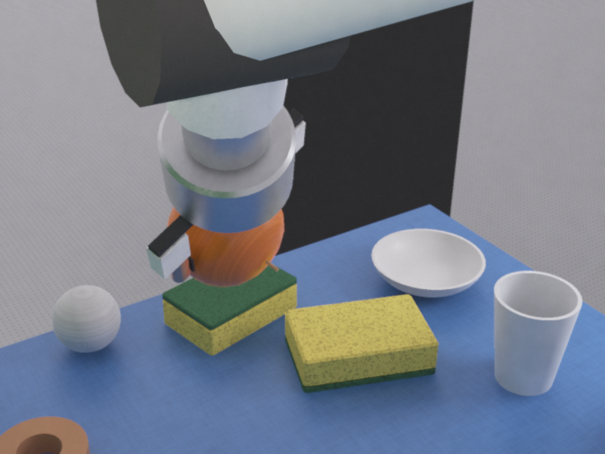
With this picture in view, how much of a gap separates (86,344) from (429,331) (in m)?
0.28

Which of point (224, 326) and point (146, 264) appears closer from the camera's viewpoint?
point (224, 326)

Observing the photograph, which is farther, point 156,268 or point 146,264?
point 146,264

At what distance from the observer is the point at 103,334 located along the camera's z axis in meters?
0.74

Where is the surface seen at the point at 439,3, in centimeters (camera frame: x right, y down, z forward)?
(4.6, -7.4, 29.7)

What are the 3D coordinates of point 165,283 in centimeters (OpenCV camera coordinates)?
(-38.9, 16.0, 253.9)

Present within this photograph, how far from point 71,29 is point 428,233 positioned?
3919mm

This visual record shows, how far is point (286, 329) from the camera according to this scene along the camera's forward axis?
76.7cm

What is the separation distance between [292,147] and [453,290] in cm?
34.4

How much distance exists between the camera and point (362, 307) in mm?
771

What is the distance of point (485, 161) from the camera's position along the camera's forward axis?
3.24 m

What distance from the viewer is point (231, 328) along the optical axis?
76.6 cm

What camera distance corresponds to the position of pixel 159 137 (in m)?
0.52

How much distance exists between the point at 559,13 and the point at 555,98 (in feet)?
4.06

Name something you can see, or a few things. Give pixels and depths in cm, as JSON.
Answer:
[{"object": "cup", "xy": [529, 337], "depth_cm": 68.7}, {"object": "bowl", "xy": [428, 262], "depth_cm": 88.8}]

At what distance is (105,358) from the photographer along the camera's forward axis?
0.76m

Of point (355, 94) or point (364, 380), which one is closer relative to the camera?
point (364, 380)

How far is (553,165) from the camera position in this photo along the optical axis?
3.22 meters
